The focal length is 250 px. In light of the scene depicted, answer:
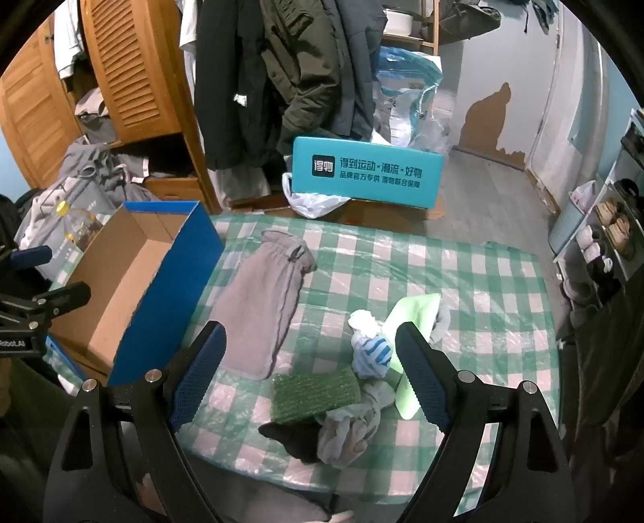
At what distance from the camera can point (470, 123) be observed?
115.0 cm

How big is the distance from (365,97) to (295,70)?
0.224 meters

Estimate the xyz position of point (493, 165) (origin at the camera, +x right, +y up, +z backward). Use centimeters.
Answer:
(120.8, 62.7, -123.6)

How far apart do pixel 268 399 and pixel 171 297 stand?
0.183 meters

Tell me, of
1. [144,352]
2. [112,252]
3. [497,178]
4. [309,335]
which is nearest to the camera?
[144,352]

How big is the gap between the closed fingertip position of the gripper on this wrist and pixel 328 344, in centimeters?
21.2

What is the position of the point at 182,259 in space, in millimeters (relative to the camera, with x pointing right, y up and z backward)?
(-179, 1, -311)

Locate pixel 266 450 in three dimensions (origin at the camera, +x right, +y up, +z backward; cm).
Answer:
(-5.3, -22.4, -22.5)

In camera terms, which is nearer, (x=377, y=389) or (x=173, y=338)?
(x=377, y=389)

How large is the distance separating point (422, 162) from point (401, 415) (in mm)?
488

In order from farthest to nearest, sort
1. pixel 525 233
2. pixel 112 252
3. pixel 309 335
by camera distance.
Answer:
pixel 525 233 → pixel 112 252 → pixel 309 335

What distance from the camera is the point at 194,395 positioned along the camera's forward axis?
0.074m

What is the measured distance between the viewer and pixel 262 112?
1.748 feet

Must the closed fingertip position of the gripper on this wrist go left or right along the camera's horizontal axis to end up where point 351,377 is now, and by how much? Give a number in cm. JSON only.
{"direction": "right", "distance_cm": 4.4}

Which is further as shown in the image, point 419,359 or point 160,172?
point 160,172

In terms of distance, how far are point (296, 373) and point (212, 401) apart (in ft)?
0.389

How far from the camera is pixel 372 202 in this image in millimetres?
571

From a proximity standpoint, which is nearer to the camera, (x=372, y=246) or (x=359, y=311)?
(x=359, y=311)

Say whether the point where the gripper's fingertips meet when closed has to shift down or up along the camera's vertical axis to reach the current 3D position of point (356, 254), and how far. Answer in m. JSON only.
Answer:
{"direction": "up", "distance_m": 0.047}

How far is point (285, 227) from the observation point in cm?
43.2

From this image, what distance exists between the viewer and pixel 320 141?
497mm

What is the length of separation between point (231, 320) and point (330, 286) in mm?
156

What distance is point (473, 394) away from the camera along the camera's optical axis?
5.9 centimetres

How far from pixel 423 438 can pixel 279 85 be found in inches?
29.58

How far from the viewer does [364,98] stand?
1.419 ft

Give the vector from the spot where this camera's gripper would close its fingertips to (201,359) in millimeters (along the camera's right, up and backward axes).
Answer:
(-44, -2, 45)

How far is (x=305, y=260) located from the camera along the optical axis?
355 mm
